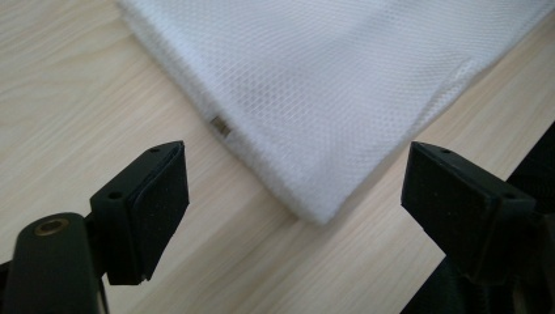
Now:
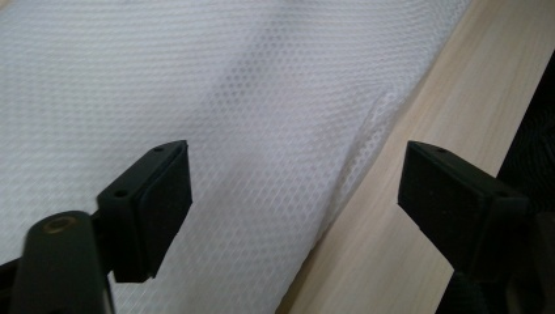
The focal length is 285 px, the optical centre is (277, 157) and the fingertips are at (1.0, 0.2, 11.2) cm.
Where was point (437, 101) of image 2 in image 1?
[504, 79]
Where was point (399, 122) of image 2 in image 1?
[472, 86]
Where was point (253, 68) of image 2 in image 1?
[373, 25]
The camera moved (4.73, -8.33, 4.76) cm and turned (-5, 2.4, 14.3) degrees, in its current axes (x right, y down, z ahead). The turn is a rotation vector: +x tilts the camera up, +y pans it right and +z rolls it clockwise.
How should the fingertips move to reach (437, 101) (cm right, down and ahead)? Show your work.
Same point in image 1: (504, 79)
Lens distortion: small
Without the rotation = (504, 79) rotated by (5, -2.4, -14.3) degrees = (464, 1)
Parallax in y = 1 − 101 = -100 px
Pixels from centre = 1 − 157 = -156 px
Depth = (focal length × move down − pixels from centre × move ahead) / parallax = (285 × (-8.33) − (-156) × 4.76) / (-100) = (-2374.05 − (-742.56)) / (-100) = -1631.49 / (-100) = 16.3 cm
Right of the camera = (x − centre x) × depth / focal length = (437 − 277) × 16.3 / 285 = 9.2 cm
Down from the camera = (y − centre y) × depth / focal length = (101 − 157) × 16.3 / 285 = -3.2 cm
From the fingertips = (right, down, depth) − fingertips = (9.2, -3.2, 16.3) − (1.0, 0.2, 11.2) = (8.2, -3.4, 5.1) cm
Would closing now pinch that exact spot? no
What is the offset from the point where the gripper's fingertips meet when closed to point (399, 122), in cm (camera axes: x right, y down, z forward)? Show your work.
Same point in image 1: (472, 86)
Lens distortion: small
Without the rotation = (472, 86) rotated by (5, -2.4, -14.3) degrees = (435, 16)
Parallax in y = 16 − 122 = -106 px
Pixels from centre = 16 − 157 = -141 px
Depth = (focal length × move down − pixels from centre × move ahead) / parallax = (285 × (-8.33) − (-141) × 4.76) / (-106) = (-2374.05 − (-671.16)) / (-106) = -1702.89 / (-106) = 16.1 cm
Right of the camera = (x − centre x) × depth / focal length = (399 − 277) × 16.1 / 285 = 6.9 cm
Down from the camera = (y − centre y) × depth / focal length = (122 − 157) × 16.1 / 285 = -2.0 cm
From the fingertips = (right, down, depth) − fingertips = (6.9, -2.0, 16.1) − (1.0, 0.2, 11.2) = (5.9, -2.2, 4.9) cm
Would closing now pinch that exact spot? no
